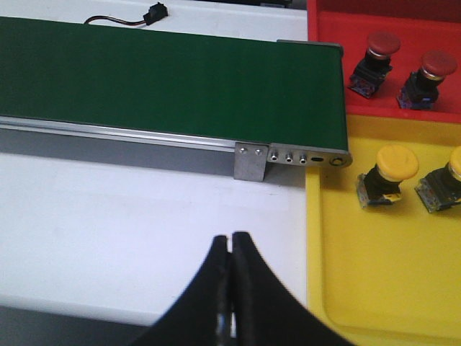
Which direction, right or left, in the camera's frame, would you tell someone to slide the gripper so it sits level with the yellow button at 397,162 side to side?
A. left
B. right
B
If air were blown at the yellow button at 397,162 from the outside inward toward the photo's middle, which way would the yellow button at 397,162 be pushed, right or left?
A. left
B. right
A
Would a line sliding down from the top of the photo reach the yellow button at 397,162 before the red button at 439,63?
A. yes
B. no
B
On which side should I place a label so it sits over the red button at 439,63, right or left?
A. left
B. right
B
